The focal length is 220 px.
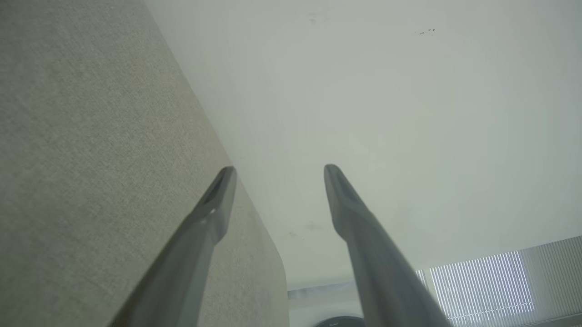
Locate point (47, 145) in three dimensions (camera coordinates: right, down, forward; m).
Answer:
(-0.159, -0.008, 0.137)

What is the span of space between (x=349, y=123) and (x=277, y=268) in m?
0.451

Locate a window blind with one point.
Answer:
[482, 281]

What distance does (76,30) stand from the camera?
6.94 inches

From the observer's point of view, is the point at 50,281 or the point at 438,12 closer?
the point at 50,281

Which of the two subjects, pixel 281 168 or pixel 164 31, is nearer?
pixel 164 31

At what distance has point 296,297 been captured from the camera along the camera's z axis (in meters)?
1.204

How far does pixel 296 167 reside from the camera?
2.382 feet

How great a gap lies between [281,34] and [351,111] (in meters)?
0.278

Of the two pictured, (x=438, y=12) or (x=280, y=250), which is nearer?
(x=438, y=12)

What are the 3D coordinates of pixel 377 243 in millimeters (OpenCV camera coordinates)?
(27, 26, 67)

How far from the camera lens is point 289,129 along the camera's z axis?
2.102 ft

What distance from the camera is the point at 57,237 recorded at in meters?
0.131

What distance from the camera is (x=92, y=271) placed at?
0.146 metres

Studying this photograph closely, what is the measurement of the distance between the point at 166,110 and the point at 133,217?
14.4 centimetres

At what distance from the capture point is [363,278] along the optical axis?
0.064 metres

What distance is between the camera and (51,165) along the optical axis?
0.137 meters

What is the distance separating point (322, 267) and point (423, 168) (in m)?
0.694
